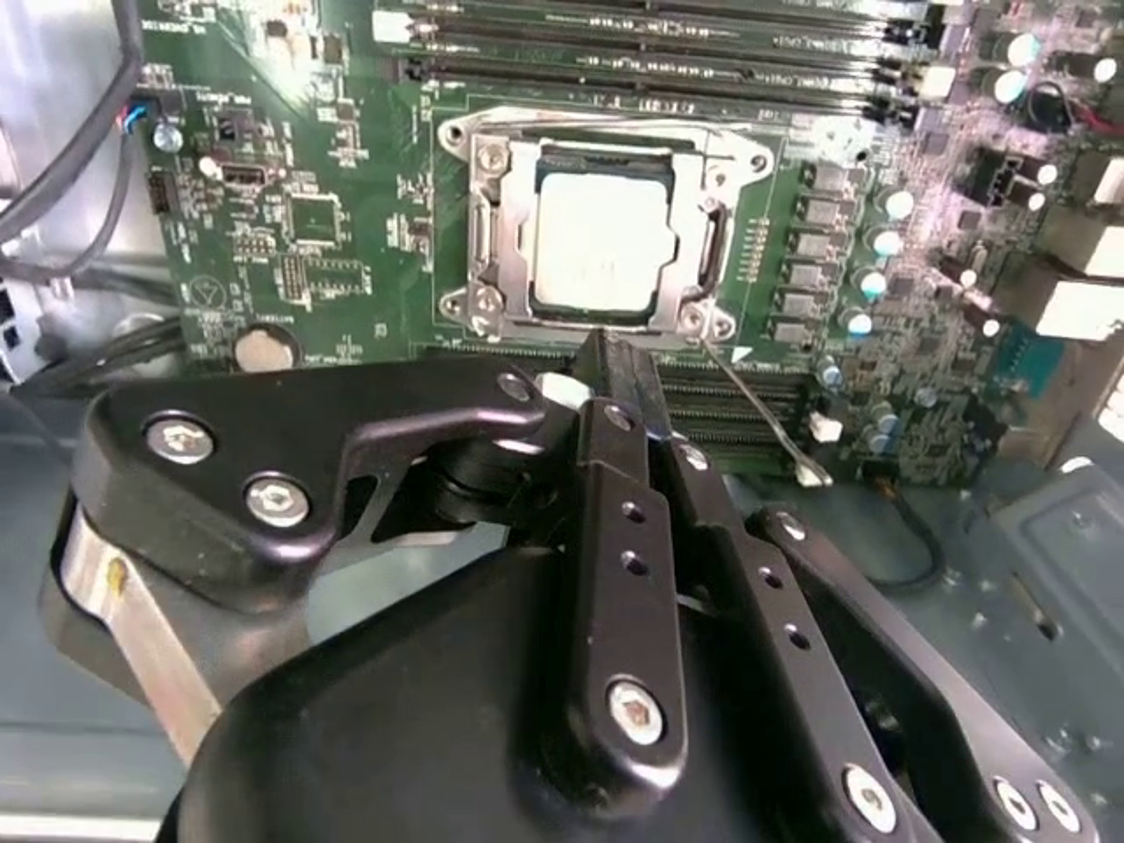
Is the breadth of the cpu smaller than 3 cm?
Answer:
no
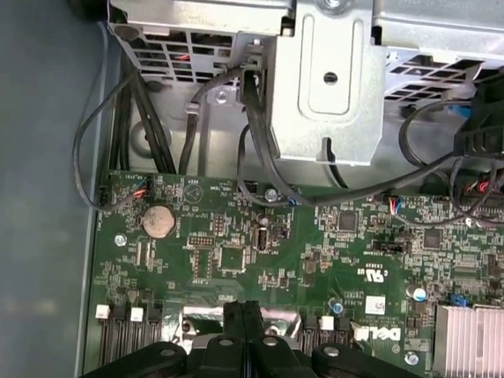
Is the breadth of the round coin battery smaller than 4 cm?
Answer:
yes
